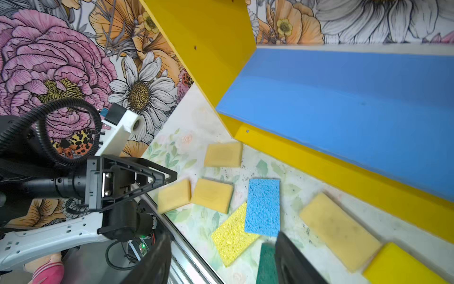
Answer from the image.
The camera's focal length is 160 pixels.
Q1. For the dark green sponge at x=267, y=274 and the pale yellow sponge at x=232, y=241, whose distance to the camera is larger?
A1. pale yellow sponge

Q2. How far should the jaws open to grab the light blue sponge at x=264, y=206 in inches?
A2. 2.9

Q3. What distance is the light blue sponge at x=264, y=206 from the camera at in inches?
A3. 14.5

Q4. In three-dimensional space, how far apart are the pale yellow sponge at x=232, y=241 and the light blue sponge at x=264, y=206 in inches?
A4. 4.2

